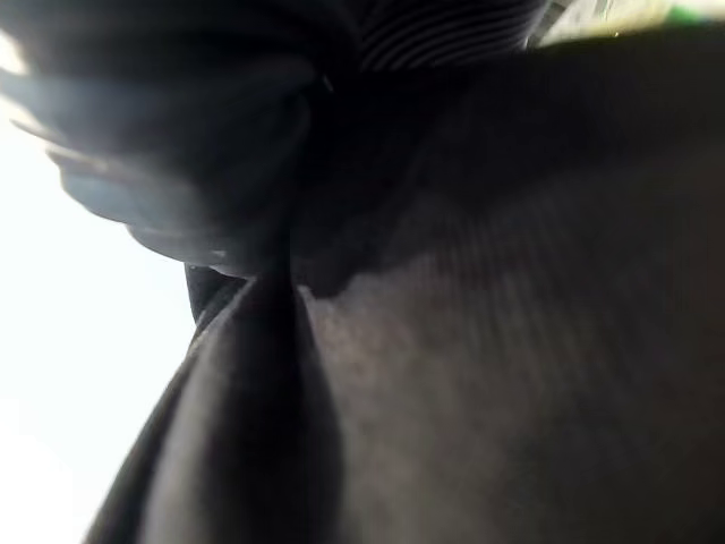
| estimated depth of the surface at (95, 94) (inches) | 1.7 |
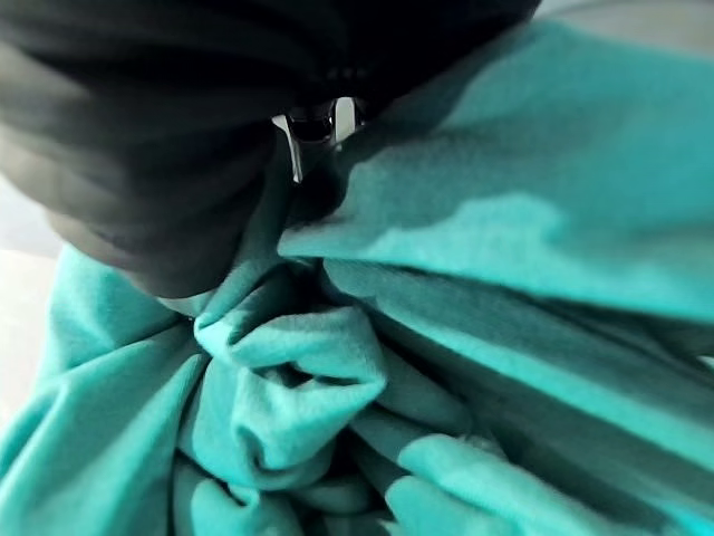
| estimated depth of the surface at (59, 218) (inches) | 3.8 |
